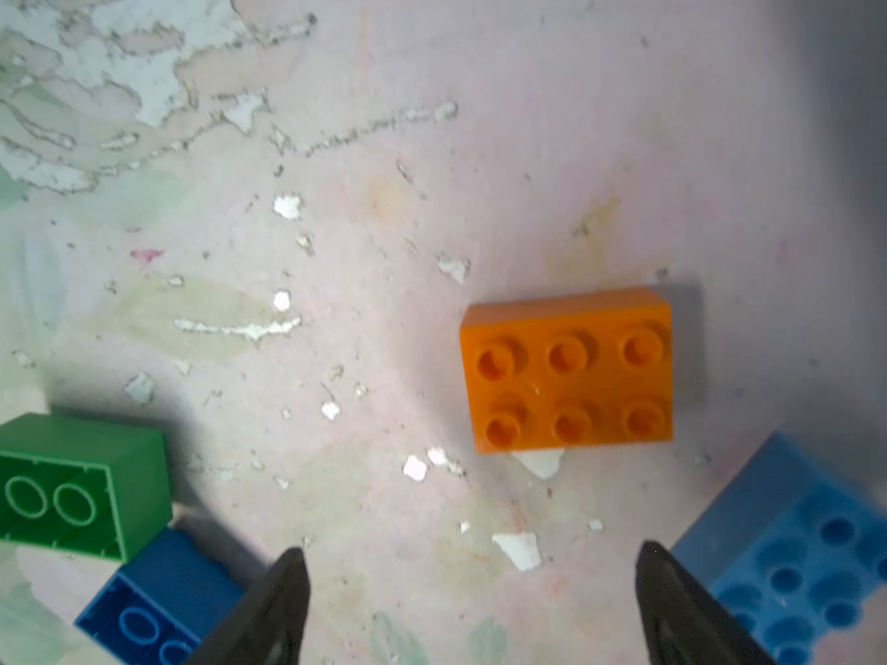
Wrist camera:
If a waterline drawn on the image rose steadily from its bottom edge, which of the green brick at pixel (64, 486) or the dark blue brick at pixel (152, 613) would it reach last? the green brick
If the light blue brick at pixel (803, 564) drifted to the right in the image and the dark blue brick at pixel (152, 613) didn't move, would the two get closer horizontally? no
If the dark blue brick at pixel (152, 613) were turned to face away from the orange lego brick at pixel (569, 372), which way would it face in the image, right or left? left
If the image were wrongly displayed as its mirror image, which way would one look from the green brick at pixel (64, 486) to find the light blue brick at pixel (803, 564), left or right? left
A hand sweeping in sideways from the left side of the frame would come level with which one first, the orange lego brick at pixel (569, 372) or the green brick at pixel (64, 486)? the green brick
